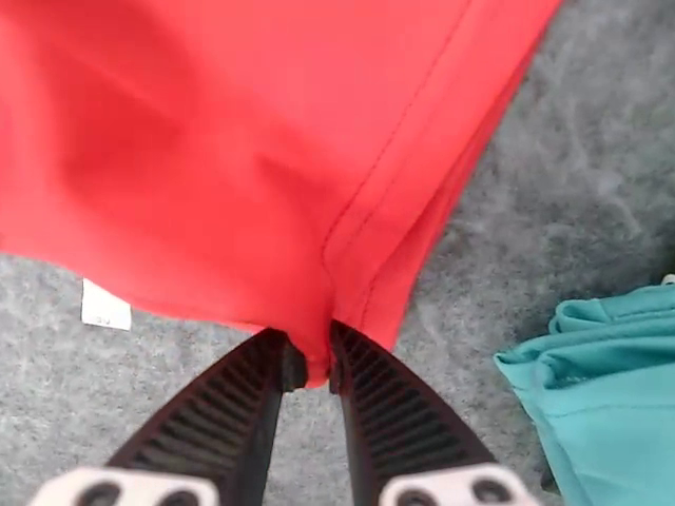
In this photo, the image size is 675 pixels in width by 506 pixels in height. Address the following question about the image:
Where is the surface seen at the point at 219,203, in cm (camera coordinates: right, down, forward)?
(-2.9, -1.2, 12.5)

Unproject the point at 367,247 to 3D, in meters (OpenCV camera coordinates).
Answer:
(0.009, -0.001, 0.127)

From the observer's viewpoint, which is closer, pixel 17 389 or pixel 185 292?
pixel 185 292

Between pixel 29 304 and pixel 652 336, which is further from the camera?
pixel 29 304

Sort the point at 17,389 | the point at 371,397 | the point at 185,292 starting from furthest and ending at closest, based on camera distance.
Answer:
the point at 17,389 > the point at 185,292 > the point at 371,397

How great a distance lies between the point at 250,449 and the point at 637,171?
0.120 metres

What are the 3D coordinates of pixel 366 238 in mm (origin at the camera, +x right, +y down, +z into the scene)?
(9, -3, 127)

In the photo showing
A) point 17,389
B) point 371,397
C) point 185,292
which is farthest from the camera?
point 17,389

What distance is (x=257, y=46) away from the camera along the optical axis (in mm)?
118

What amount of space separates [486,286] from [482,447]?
0.068 metres

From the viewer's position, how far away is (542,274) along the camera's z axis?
0.469 ft

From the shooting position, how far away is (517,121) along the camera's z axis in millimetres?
125

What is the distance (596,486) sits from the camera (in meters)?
0.128

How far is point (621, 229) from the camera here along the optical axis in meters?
0.137

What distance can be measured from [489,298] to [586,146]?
5.0 centimetres

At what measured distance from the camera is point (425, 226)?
0.127 m

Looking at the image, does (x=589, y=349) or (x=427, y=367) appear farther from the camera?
(x=427, y=367)

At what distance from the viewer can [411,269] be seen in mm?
130

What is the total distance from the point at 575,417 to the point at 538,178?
0.062 metres

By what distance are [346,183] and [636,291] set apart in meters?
0.080

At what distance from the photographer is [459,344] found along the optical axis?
154mm

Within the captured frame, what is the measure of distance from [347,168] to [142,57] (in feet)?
0.186

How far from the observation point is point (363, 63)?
0.390 feet
